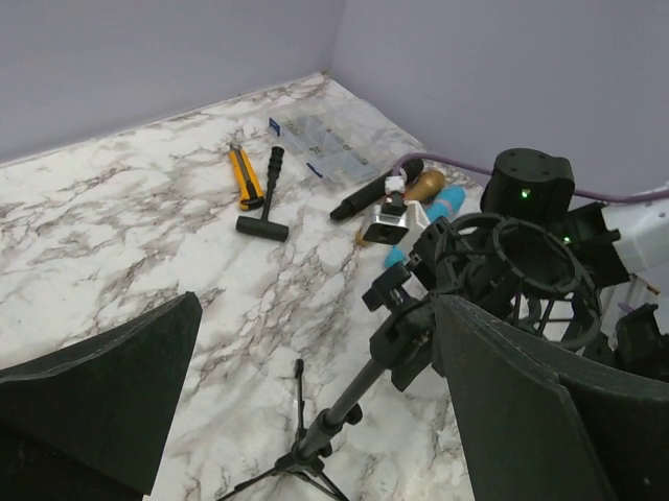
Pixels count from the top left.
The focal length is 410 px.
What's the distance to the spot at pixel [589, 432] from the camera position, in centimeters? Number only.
6.3
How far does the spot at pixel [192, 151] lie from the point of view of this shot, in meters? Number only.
0.655
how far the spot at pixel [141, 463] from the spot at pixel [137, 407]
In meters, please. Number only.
0.016
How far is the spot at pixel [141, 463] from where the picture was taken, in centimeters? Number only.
10.5
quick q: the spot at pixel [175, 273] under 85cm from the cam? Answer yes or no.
Yes.
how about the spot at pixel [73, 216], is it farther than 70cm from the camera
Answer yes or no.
No.
